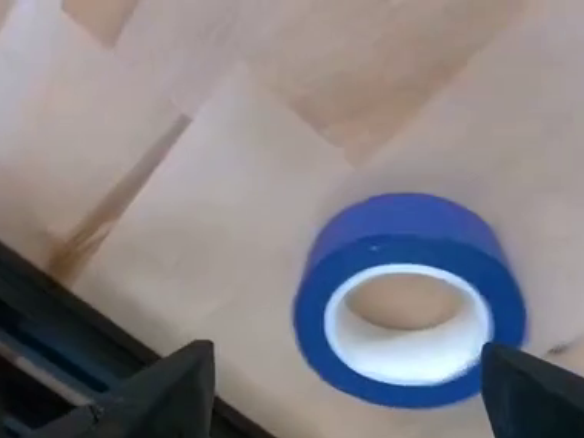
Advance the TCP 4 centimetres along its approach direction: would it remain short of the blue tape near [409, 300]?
Yes

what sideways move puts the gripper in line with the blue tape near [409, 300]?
2.7 centimetres right

